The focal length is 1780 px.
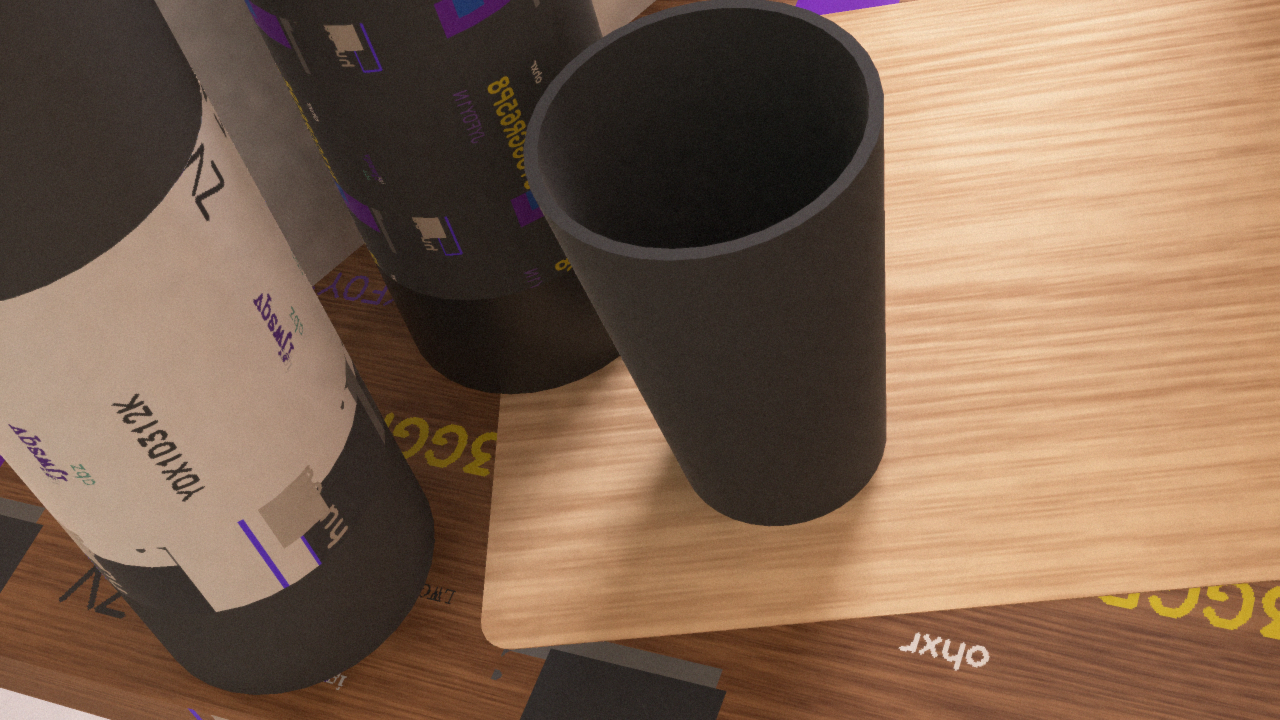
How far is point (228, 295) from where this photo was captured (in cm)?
35.3

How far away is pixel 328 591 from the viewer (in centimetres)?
41.6

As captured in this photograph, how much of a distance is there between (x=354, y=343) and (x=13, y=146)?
207 mm

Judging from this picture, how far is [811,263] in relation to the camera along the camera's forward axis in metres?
0.35

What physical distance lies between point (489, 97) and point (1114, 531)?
176 millimetres

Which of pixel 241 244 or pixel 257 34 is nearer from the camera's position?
pixel 241 244

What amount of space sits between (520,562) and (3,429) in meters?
0.14

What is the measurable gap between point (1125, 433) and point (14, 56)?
0.27m

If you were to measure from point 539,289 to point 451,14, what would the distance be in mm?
89

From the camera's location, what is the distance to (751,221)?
43.0 cm

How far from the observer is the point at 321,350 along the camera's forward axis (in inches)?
15.39

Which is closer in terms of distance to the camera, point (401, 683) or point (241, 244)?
point (241, 244)

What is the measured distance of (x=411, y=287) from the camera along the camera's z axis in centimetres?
45.5

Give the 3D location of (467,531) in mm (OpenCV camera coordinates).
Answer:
(-44, 44, 455)

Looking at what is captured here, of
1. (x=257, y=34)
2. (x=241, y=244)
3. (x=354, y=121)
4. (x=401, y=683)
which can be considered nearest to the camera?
(x=241, y=244)

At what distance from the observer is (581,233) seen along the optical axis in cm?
35.3

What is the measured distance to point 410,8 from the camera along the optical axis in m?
0.38

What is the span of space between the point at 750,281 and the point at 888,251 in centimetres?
14.1

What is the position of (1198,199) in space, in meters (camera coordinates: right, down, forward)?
(0.148, -0.043, 0.471)

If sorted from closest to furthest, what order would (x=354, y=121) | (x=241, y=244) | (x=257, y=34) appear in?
(x=241, y=244)
(x=354, y=121)
(x=257, y=34)

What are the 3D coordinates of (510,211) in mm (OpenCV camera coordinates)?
(-31, -36, 427)

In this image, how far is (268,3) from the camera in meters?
0.38

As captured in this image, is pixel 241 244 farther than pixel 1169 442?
No
